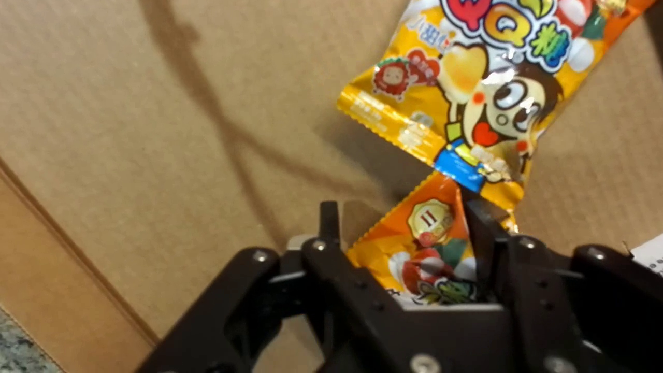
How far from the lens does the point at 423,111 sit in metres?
0.141

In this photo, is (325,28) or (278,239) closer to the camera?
(325,28)

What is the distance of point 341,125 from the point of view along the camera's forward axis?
0.173m

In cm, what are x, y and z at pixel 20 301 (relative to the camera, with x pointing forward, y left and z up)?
(15.0, 12.4, -4.5)

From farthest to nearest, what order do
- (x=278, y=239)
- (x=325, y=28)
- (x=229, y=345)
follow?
(x=278, y=239) > (x=325, y=28) > (x=229, y=345)

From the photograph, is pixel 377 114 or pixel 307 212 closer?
pixel 377 114

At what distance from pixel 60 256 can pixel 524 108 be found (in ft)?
0.678

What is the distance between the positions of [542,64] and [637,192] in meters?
0.104

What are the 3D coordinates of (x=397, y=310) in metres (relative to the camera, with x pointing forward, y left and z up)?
(0.087, -0.015, -0.028)

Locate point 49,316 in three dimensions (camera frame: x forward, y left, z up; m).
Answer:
(0.157, 0.117, -0.053)

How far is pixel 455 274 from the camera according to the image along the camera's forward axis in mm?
156

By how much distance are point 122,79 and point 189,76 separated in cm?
2.9

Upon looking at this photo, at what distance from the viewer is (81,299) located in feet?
0.566

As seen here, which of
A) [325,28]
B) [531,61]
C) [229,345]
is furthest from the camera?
[325,28]

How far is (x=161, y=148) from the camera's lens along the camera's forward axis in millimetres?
173

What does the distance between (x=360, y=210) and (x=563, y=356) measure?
118mm

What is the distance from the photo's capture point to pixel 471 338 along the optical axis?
87 mm

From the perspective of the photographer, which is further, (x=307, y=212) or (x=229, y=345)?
(x=307, y=212)

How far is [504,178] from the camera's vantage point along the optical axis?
142 millimetres

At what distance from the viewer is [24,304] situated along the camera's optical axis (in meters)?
0.151

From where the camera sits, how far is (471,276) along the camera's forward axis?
15.5 centimetres

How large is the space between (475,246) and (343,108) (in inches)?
3.01

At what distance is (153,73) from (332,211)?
99 mm
